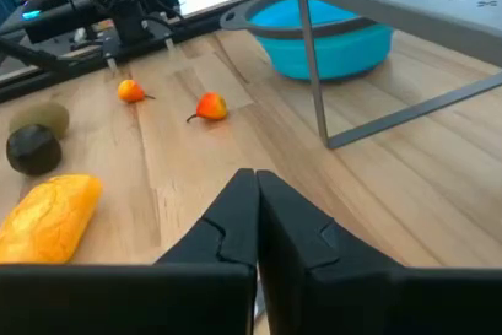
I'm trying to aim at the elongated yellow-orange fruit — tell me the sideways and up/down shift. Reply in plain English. Slide 14.1 centimetres to the left and 12.0 centimetres down.
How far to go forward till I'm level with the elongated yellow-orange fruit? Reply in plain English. 14.7 centimetres from the fingertips.
